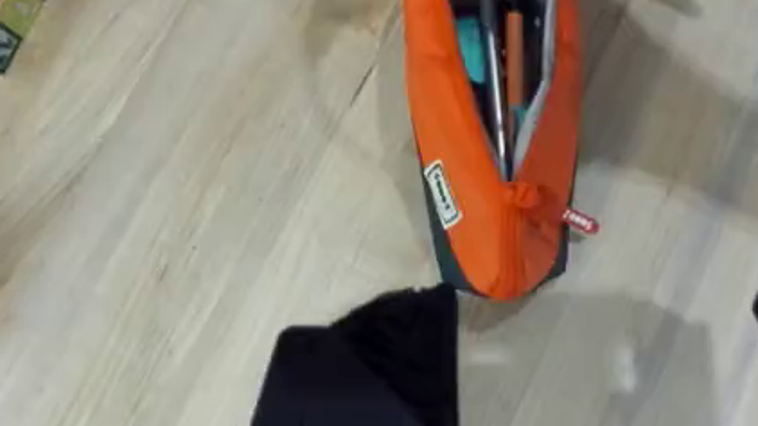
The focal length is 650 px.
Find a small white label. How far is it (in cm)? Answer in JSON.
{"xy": [435, 173], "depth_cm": 36.6}
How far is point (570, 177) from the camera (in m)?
0.383
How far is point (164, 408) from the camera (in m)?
0.401
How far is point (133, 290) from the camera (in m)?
0.415
